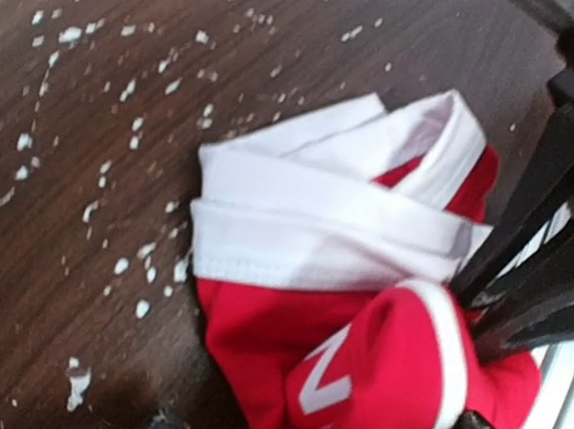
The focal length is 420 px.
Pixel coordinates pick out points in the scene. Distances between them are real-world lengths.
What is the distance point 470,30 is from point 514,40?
0.040m

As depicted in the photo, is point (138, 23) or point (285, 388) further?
point (138, 23)

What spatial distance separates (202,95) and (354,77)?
6.0 cm

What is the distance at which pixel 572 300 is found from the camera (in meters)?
0.090

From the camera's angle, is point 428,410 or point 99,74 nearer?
point 428,410

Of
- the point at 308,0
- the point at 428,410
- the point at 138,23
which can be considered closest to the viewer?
the point at 428,410

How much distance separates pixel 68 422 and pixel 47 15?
127mm

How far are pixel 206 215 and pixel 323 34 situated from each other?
0.091 metres

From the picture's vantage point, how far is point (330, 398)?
0.300 ft

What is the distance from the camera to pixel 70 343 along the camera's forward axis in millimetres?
102

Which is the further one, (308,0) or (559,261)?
(308,0)

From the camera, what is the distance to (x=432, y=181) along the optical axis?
137 mm

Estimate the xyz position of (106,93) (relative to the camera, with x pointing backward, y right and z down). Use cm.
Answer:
(-12.0, -5.7, -3.8)

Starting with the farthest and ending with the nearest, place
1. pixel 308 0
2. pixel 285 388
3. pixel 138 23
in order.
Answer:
1. pixel 308 0
2. pixel 138 23
3. pixel 285 388

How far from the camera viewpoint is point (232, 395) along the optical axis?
11.4cm

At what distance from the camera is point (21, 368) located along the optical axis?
9.5 centimetres

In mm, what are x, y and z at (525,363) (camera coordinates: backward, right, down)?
(-121, 80, 51)

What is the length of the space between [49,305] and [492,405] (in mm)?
126

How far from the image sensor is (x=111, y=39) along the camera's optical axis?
0.125 metres

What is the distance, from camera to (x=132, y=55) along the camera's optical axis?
0.413 ft

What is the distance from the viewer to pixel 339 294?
11.7cm

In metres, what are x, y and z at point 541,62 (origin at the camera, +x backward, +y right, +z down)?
(-0.215, 0.155, -0.095)

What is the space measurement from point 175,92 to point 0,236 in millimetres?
69
